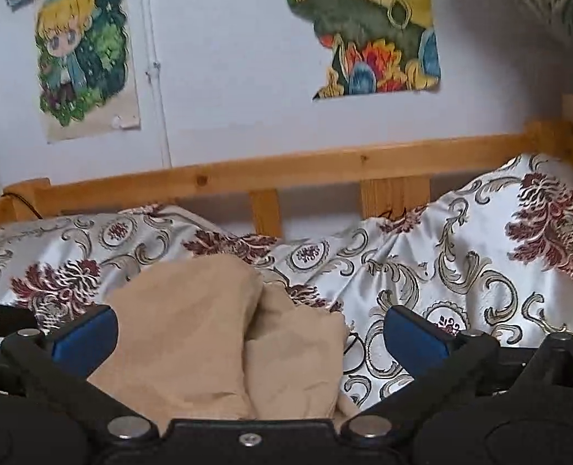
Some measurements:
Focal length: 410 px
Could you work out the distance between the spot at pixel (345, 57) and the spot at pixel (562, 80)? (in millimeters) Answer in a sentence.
Between the spot at pixel (345, 57) and the spot at pixel (562, 80), the distance is 432 millimetres.
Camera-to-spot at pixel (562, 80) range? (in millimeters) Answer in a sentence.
The spot at pixel (562, 80) appears at a camera distance of 622 millimetres.
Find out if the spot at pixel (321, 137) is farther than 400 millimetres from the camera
Yes
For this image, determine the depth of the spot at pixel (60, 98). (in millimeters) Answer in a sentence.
Looking through the camera, the spot at pixel (60, 98) is about 793 millimetres away.
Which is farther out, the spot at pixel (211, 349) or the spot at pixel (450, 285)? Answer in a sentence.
Depth comparison of the spot at pixel (211, 349) and the spot at pixel (450, 285): the farther is the spot at pixel (450, 285).
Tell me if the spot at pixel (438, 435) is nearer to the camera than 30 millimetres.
No
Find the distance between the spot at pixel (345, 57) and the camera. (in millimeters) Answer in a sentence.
The spot at pixel (345, 57) has a depth from the camera of 694 millimetres.
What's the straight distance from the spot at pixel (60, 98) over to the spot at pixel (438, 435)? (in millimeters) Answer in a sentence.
The segment joining the spot at pixel (60, 98) and the spot at pixel (438, 435) has a length of 962 millimetres.
